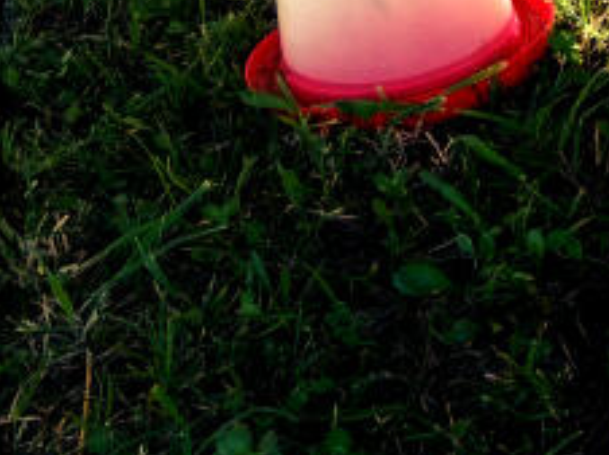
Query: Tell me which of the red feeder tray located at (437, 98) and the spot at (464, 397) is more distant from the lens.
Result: The farther one is the red feeder tray located at (437, 98).
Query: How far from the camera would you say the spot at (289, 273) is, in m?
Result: Somewhere near 1.089m.
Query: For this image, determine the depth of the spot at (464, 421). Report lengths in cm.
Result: It's roughly 98.4cm from the lens.
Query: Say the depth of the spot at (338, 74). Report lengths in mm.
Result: About 1214mm.
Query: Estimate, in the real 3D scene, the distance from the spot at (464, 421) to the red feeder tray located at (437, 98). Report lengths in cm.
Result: Straight line: 26.5cm.
